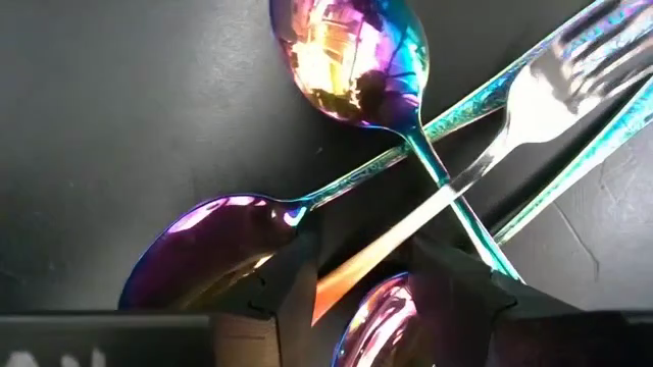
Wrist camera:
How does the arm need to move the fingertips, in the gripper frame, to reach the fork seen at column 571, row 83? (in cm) 6.4 right, 5.1 up, 0.8 forward
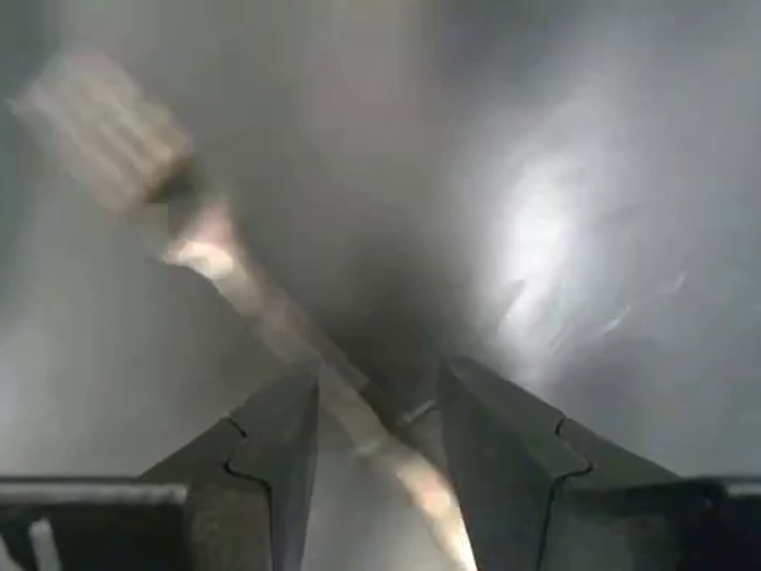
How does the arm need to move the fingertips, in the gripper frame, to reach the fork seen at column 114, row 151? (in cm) 7.1 left, 4.1 up, 5.2 forward
